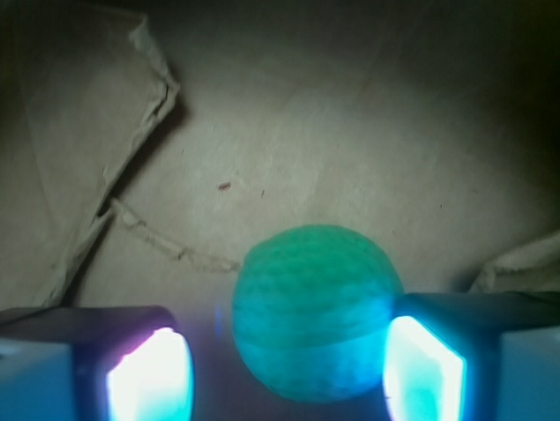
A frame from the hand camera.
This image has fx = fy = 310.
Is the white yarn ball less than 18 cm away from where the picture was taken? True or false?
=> can't see any white yarn ball
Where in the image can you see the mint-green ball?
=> (317, 310)
